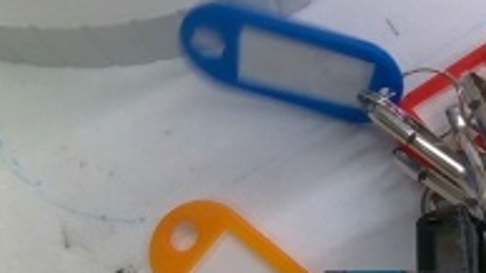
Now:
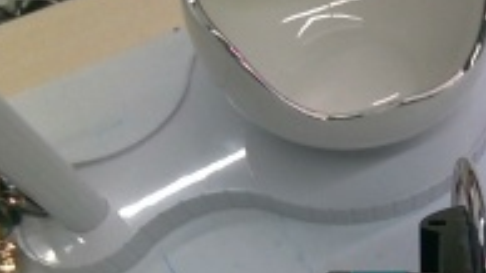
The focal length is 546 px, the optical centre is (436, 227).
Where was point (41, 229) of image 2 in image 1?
out of view
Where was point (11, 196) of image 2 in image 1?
out of view
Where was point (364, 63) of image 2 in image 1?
out of view
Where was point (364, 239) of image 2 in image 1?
[152, 93]
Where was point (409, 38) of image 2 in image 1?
out of view
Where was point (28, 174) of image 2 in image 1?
out of view
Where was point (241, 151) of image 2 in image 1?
out of view
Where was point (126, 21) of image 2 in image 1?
out of view
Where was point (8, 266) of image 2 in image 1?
out of view
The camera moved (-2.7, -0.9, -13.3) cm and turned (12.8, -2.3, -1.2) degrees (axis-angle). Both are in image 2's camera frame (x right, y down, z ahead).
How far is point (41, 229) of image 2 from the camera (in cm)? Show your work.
In image 1: out of view, so can't triangulate
Estimated depth ≈ 24.7 cm
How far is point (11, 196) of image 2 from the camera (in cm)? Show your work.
In image 1: out of view, so can't triangulate
Estimated depth ≈ 22.5 cm
